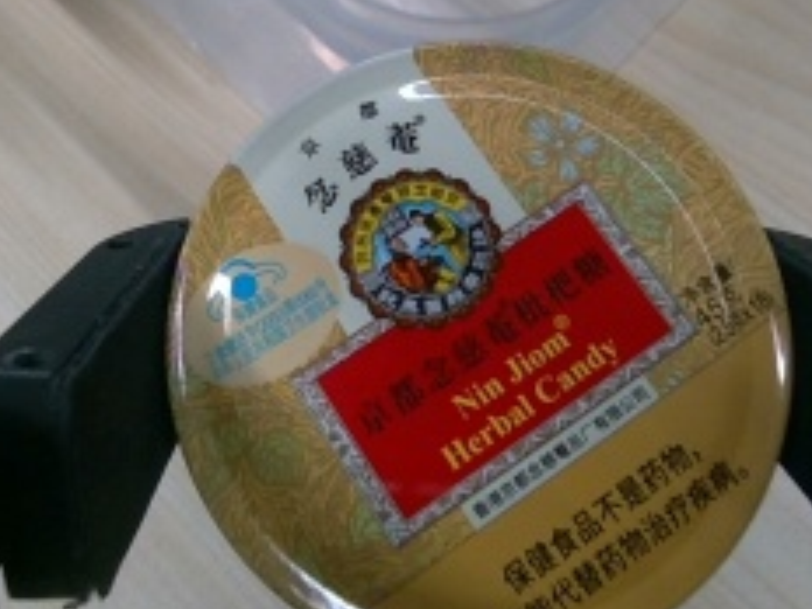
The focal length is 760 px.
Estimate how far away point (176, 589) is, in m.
0.189
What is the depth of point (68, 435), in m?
0.063
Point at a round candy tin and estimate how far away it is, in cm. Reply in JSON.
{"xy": [477, 358], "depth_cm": 7.1}
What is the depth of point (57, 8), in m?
0.247
